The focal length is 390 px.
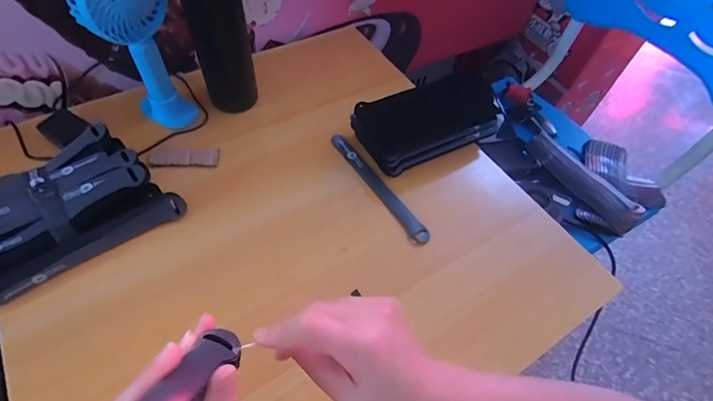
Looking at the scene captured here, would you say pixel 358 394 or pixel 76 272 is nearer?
pixel 358 394

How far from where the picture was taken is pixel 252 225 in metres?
0.479

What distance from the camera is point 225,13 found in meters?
0.507

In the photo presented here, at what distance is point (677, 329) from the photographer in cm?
110.8

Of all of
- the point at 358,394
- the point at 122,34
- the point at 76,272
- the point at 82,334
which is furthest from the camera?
the point at 122,34

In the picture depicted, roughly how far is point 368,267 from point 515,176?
366mm

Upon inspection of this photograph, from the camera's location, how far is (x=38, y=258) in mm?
415

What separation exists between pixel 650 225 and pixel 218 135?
4.617 feet

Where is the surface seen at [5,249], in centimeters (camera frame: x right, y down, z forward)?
(-36.4, 5.1, 40.9)

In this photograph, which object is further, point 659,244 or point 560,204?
point 659,244

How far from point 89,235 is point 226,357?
0.304 m

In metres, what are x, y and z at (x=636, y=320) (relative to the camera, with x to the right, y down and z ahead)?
(0.758, 0.326, 1.068)

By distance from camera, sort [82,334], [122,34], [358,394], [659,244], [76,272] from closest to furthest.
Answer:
[358,394] < [82,334] < [76,272] < [122,34] < [659,244]

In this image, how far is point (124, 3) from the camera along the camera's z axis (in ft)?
1.515

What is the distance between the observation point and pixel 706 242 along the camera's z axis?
1348mm

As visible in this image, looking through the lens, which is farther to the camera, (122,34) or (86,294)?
(122,34)

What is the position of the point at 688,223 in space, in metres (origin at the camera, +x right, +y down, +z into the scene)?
(1.157, 0.079, 1.375)

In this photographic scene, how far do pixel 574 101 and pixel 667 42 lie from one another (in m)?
0.404

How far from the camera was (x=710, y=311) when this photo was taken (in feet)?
3.915

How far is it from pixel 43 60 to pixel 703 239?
1.833 metres

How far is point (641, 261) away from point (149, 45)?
137.3cm

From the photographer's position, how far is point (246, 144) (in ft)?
1.794

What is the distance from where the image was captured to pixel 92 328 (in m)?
0.383
